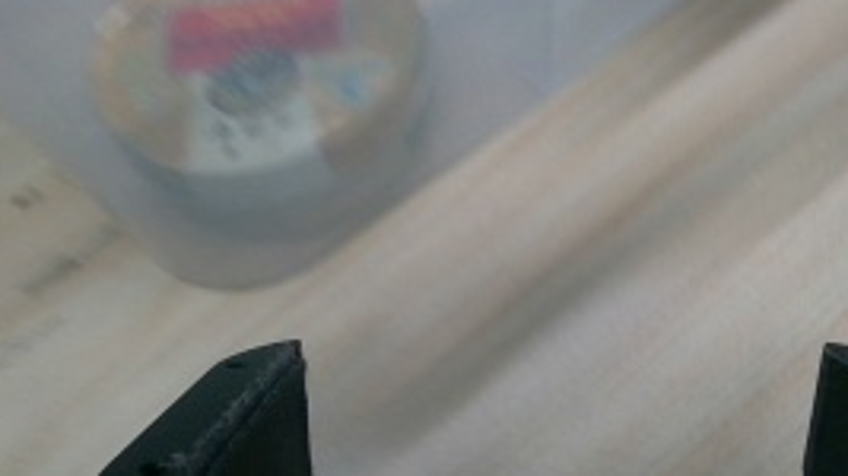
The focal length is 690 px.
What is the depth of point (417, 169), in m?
0.16
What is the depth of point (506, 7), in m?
0.18
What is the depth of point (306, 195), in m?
0.14
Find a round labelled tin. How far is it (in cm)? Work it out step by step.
Position in the image: (262, 90)
Edge pixels: (96, 96), (424, 96)
Apparent size = 424 - 96 = 328 px
Physical size ≈ 6.8 cm
Depth = focal length * physical size / apparent size = 690 * 6.8 / 328 = 14.3 cm
